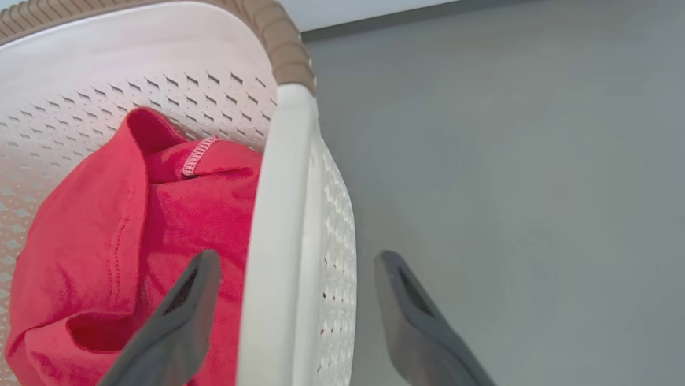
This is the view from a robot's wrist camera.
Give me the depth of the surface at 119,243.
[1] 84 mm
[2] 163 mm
2
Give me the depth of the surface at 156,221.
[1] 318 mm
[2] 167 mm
2
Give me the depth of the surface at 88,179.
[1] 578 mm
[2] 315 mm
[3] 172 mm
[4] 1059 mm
3
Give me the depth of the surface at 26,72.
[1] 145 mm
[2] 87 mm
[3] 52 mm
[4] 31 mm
1
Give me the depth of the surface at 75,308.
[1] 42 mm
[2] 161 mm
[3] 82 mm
2
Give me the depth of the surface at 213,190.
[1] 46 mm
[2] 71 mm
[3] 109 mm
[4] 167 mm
4
